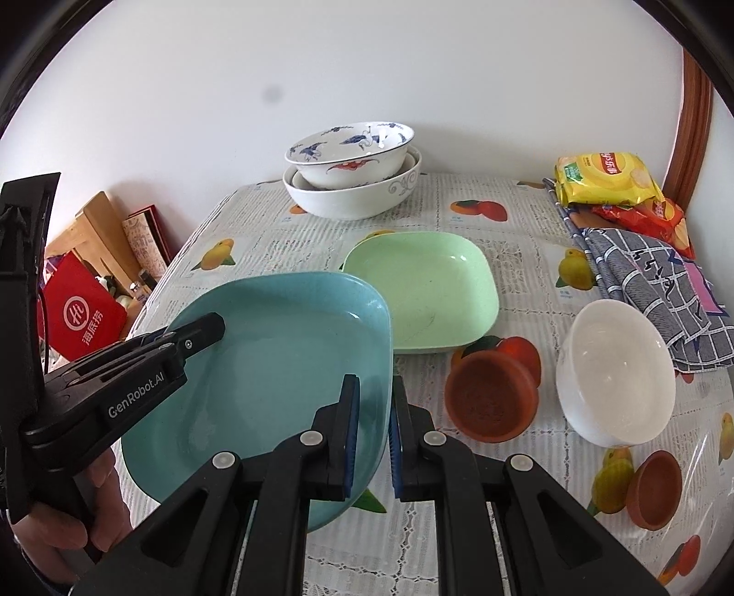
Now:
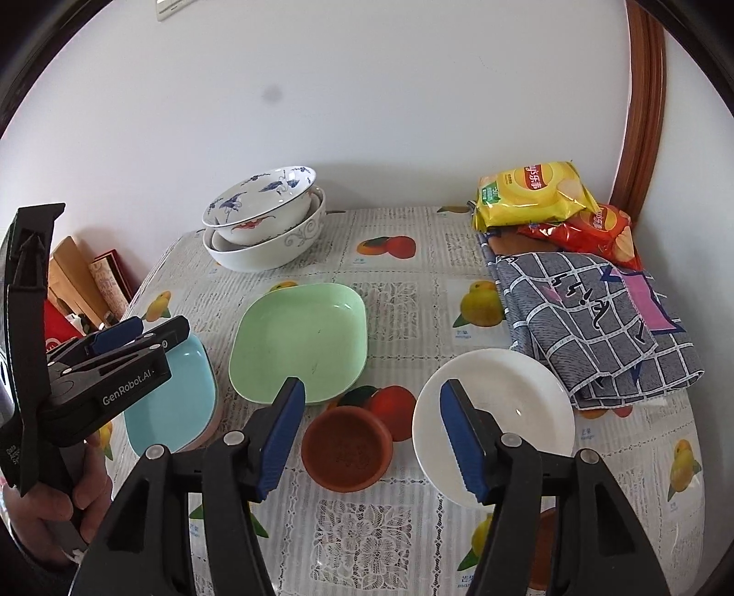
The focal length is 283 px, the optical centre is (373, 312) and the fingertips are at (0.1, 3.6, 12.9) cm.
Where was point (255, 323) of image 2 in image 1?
[357, 269]
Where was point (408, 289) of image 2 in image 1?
[513, 248]
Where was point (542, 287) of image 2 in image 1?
[628, 258]
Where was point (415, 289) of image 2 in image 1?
[520, 249]
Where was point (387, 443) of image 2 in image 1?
[534, 391]
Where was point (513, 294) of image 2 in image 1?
[607, 261]
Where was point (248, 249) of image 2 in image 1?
[346, 190]
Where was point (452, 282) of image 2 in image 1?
[547, 247]
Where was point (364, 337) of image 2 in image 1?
[490, 287]
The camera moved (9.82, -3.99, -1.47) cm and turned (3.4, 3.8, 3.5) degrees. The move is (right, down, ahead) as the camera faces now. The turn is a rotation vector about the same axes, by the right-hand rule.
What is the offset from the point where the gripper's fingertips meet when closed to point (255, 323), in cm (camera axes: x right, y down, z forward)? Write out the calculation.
In image 1: (357, 269)
Lens distortion: too large to triangulate
Depth by eye ≈ 30.6 cm
Right of the camera ≈ -13.6 cm
Down from the camera ≈ 1.3 cm
From the fingertips = (right, down, depth) - fingertips = (-13.6, 1.3, 30.6) - (0.1, 3.6, 12.9) = (-13.7, -2.3, 17.7) cm
Between the fingers? no
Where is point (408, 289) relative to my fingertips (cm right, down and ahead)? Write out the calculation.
In image 1: (513, 248)
Lens distortion: too large to triangulate
Depth by eye ≈ 32.7 cm
Right of the camera ≈ 4.2 cm
Down from the camera ≈ -2.6 cm
From the fingertips = (right, down, depth) - fingertips = (4.2, -2.6, 32.7) - (0.1, 3.6, 12.9) = (4.1, -6.2, 19.8) cm
Between the fingers? no
